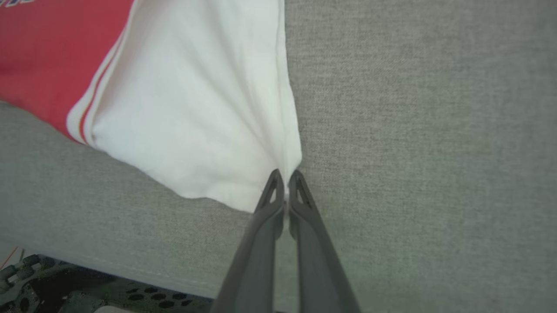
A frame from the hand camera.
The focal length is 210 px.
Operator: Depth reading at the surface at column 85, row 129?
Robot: Estimated at 12.1 centimeters.
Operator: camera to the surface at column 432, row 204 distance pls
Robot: Somewhere near 9.6 centimeters.
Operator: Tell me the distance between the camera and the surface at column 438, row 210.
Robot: The camera is 9.6 centimeters from the surface at column 438, row 210.
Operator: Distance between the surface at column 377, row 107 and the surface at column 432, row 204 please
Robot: 5.2 centimeters or so.
